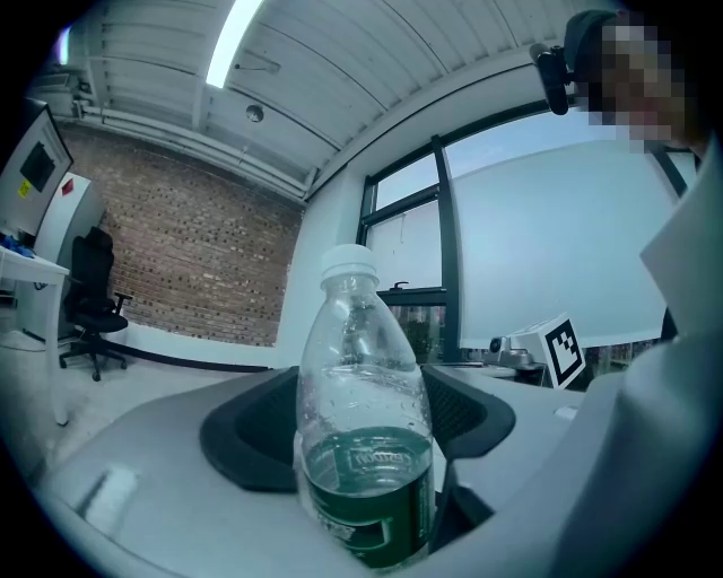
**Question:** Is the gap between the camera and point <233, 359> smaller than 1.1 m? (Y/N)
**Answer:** N

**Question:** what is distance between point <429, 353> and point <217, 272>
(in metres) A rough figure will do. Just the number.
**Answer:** 2.4

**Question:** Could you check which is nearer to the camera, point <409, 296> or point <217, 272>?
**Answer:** point <409, 296>

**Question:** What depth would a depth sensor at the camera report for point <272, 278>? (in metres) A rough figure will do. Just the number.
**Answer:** 2.2

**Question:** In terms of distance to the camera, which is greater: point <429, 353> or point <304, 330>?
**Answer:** point <304, 330>

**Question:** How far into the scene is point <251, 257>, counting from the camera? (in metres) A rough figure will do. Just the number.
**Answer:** 2.0

